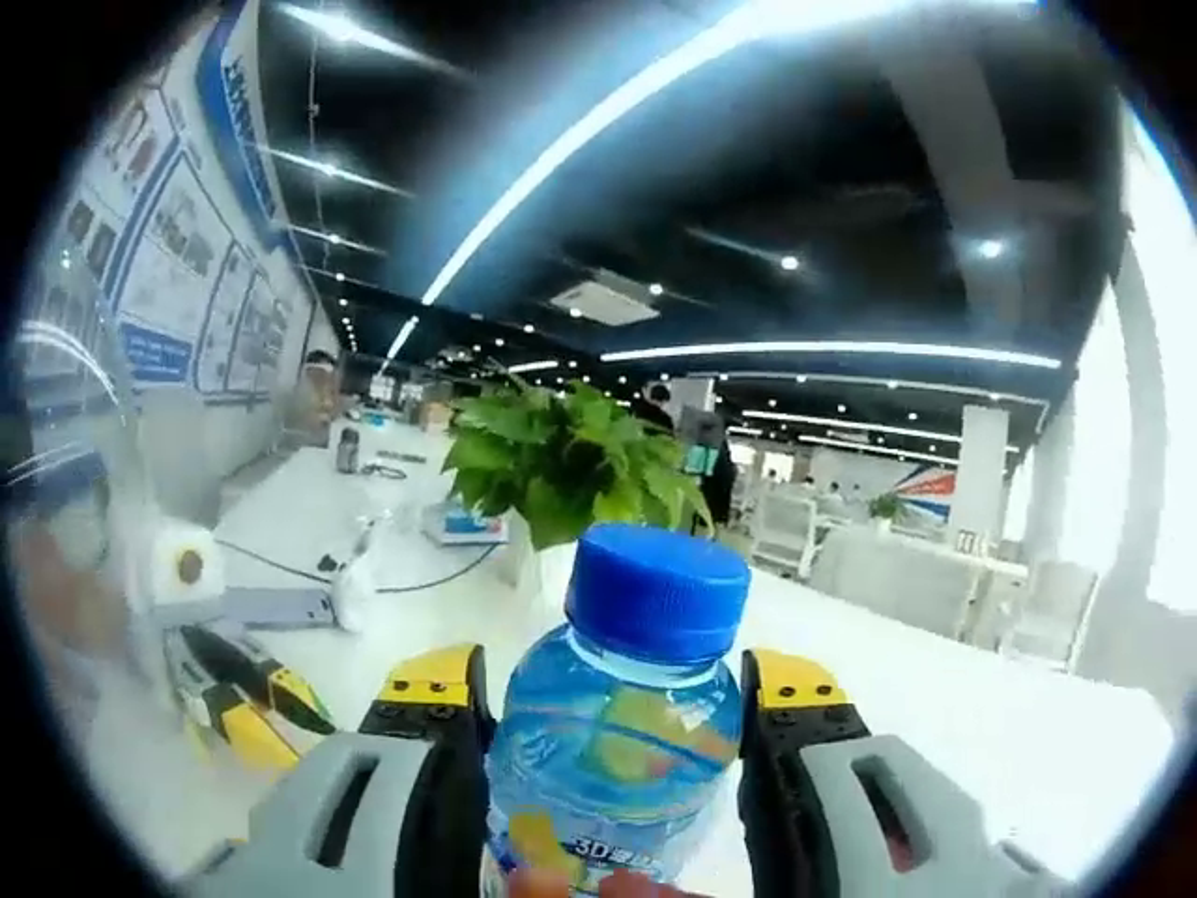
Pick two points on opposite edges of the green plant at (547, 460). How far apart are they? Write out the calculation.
Actual size: about 30.3 cm
Opposite edges: (455, 472), (680, 445)
Size in the image = sqrt((680 - 455)^2 + (472 - 445)^2) = 227 px
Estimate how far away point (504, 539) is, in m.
0.750
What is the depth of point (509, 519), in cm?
58.1
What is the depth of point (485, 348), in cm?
496.2
